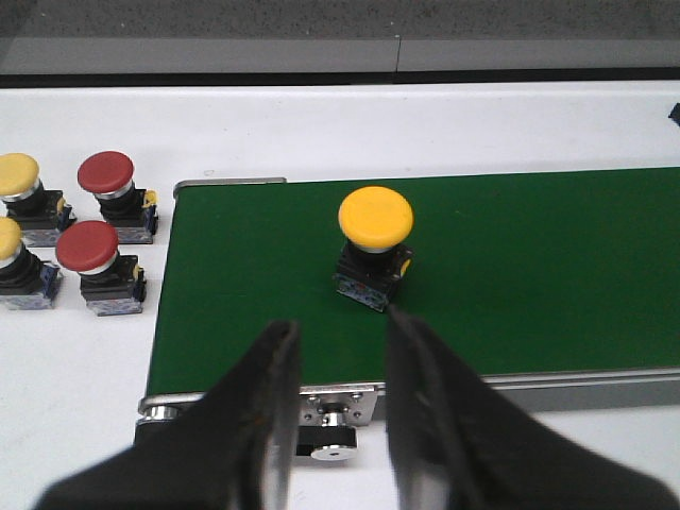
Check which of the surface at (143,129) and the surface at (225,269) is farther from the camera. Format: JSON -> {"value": "surface at (143,129)"}
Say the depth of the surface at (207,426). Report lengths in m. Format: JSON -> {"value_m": 0.071}
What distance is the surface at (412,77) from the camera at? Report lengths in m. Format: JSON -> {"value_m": 0.545}
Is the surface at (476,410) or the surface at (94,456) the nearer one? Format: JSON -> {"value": "surface at (476,410)"}
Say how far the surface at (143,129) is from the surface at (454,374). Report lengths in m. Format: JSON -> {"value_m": 0.479}
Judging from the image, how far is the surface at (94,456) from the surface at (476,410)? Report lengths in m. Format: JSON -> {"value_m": 0.332}
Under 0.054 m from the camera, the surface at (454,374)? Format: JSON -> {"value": false}
